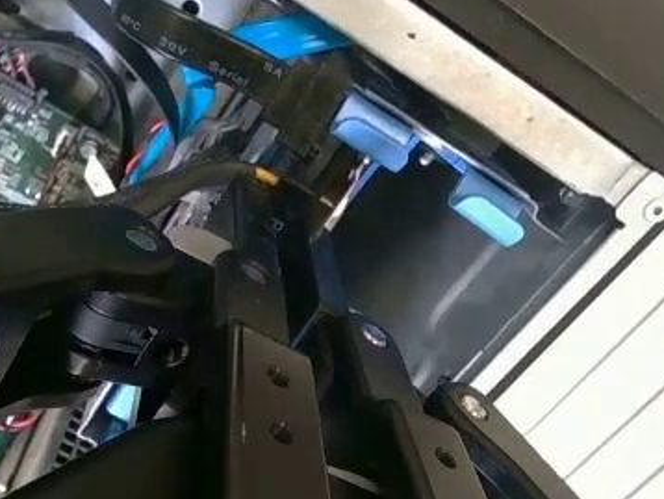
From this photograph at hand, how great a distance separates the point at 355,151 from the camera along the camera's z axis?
0.162 meters

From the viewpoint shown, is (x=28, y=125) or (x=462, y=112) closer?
(x=462, y=112)

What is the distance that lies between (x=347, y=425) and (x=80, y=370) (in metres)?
0.040

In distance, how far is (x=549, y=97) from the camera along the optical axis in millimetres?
142

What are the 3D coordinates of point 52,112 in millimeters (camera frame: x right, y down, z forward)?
(-111, -55, 282)

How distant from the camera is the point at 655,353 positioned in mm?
371

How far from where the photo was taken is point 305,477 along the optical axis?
80 mm

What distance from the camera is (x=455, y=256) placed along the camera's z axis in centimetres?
21.4

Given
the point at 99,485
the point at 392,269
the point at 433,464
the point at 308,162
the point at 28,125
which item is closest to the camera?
the point at 99,485

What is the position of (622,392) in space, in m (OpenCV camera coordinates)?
(0.142, 0.071, 0.381)

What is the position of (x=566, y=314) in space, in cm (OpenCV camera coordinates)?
(5.0, 1.4, 16.7)

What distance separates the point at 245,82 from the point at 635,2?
72mm

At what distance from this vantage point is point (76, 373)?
102 mm

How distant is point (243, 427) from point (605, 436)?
35.3 cm

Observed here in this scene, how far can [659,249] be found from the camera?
1.137 feet

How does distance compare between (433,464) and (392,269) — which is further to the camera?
(392,269)

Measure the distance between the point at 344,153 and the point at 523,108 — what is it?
0.039 m

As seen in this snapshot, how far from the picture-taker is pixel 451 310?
0.202 m

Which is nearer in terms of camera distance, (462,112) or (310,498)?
(310,498)

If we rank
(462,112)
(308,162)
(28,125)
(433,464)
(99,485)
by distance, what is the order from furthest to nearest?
(28,125) → (308,162) → (462,112) → (433,464) → (99,485)

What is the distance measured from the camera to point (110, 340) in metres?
0.105

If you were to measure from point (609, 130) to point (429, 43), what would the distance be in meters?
0.039

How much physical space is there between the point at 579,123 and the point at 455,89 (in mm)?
25
